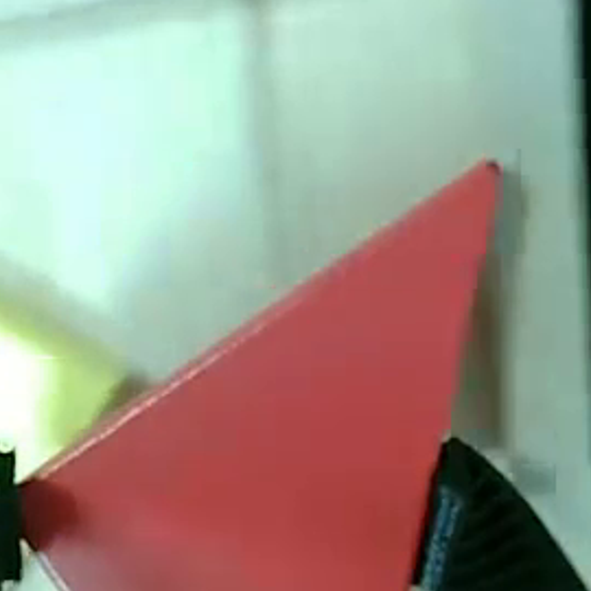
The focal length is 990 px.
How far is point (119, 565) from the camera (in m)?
0.120
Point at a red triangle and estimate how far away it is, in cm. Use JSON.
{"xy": [230, 528], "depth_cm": 11.7}
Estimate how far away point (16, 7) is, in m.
0.129
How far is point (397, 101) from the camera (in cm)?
12.5
